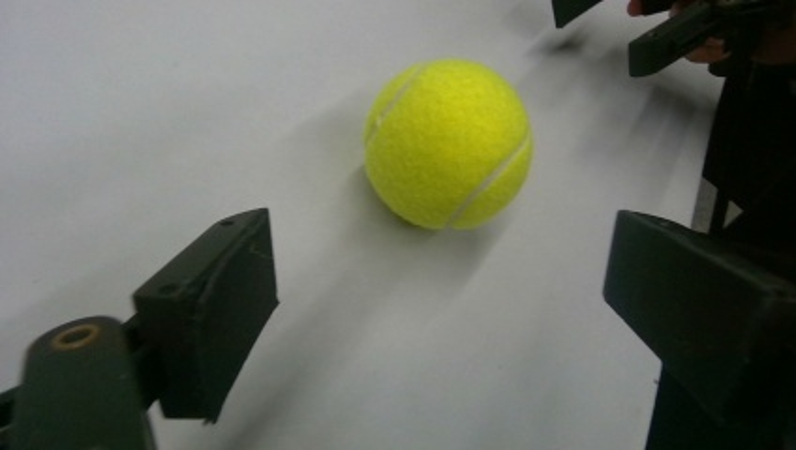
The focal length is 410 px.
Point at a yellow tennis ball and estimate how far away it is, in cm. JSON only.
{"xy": [449, 139], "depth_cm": 13.2}
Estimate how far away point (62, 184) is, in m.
0.142
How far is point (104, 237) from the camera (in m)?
0.138
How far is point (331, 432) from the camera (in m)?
0.132
